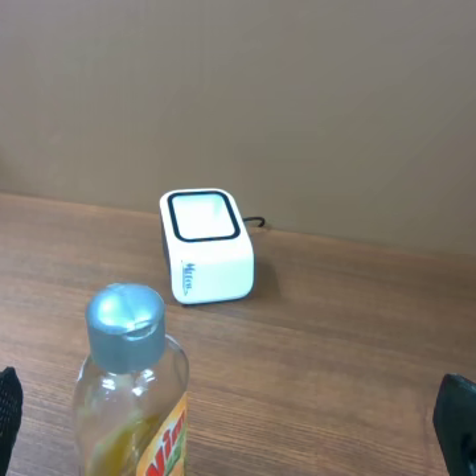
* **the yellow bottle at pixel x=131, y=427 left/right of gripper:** Left
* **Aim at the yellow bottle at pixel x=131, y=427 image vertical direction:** Down
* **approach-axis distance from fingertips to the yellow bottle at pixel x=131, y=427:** 5.6 centimeters
